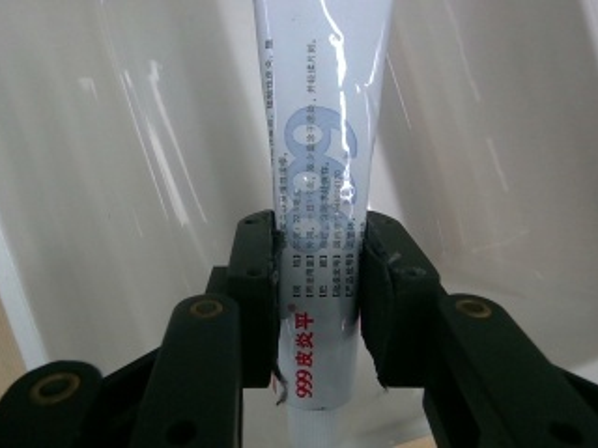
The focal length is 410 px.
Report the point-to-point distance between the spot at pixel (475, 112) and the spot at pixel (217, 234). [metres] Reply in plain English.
Roughly 0.156 meters in a straight line.
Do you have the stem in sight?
no
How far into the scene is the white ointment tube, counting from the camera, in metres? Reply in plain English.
I'd say 0.084 meters.
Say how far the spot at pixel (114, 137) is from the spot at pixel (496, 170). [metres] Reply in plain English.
approx 0.201 meters
